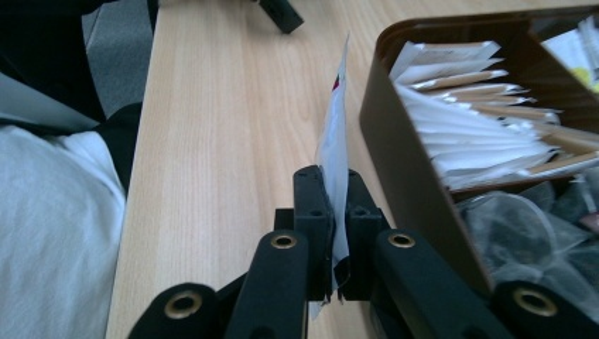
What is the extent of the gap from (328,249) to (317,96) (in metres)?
0.19

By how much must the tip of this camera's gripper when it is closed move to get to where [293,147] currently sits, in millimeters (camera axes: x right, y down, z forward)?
(-13, -22, 111)

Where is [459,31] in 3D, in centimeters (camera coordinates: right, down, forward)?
(11.4, -9.7, 21.6)

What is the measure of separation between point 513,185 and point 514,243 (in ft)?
0.10

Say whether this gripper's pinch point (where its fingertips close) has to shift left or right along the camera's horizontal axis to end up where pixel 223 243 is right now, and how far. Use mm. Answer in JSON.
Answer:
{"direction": "left", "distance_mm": 53}

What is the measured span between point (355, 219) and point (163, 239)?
0.14m

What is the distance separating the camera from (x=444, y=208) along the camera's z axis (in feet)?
0.44

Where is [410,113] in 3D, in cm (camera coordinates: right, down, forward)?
(6.3, -3.1, 17.2)

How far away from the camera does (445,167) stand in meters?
0.15

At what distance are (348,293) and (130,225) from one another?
15.7 centimetres

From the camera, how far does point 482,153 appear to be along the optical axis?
15.5 cm

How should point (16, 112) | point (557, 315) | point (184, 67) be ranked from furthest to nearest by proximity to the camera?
point (16, 112) → point (184, 67) → point (557, 315)

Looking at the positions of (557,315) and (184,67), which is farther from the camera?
(184,67)

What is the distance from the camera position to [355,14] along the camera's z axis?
1.073 ft

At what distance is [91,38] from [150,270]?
4.825 feet

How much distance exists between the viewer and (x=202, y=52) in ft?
0.93

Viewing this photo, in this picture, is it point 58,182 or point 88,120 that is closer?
point 58,182

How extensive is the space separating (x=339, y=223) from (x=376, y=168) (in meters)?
0.13

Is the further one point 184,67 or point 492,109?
point 184,67

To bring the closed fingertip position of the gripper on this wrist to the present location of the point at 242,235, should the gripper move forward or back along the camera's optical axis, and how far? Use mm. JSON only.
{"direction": "forward", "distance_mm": 72}

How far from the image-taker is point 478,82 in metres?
0.21

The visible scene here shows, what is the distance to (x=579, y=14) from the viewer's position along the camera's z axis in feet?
0.73

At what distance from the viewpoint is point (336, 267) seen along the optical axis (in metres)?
0.08

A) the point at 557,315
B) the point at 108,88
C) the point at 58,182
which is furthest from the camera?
the point at 108,88

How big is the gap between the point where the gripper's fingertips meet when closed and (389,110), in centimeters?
8.7

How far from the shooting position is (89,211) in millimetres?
193

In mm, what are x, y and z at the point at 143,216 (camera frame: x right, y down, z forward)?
(-97, 30, 190)
